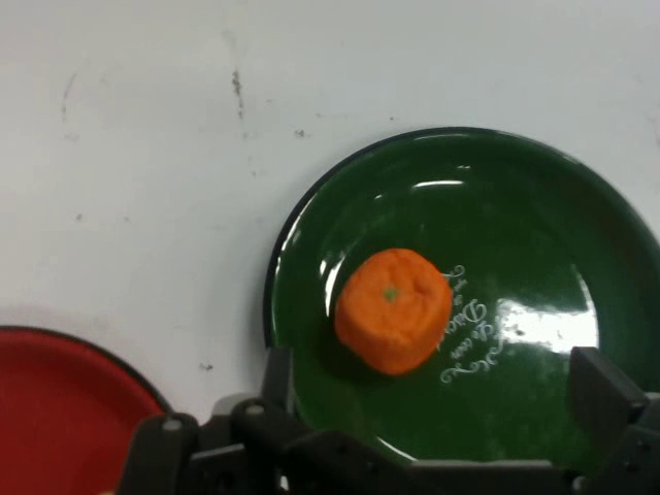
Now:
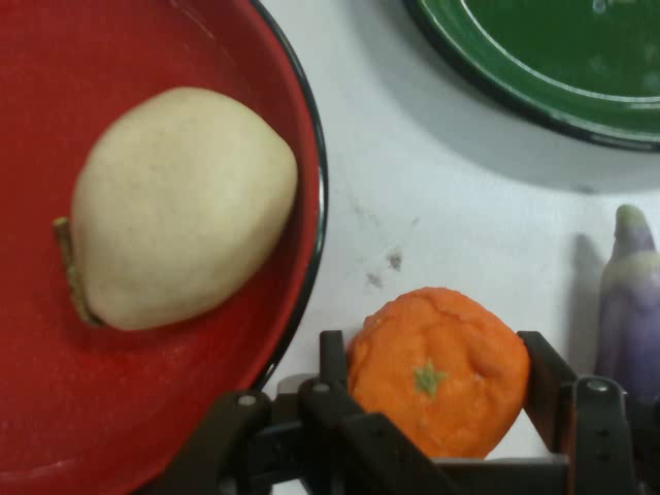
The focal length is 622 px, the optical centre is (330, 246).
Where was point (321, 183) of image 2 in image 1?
out of view
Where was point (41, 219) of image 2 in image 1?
out of view
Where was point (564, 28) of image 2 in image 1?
[425, 399]
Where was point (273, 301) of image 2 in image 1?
out of view
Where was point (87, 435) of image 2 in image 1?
out of view
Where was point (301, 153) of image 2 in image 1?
out of view
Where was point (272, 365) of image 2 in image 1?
out of view
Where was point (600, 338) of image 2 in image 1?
out of view
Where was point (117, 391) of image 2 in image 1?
out of view
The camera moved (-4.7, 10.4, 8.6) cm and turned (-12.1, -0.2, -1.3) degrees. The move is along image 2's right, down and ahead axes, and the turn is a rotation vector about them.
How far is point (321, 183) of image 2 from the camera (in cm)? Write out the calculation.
Match in image 1: out of view, so can't triangulate
Depth by eye ≈ 22.4 cm
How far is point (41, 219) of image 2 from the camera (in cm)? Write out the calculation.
Match in image 1: out of view, so can't triangulate
Depth by eye ≈ 25.7 cm
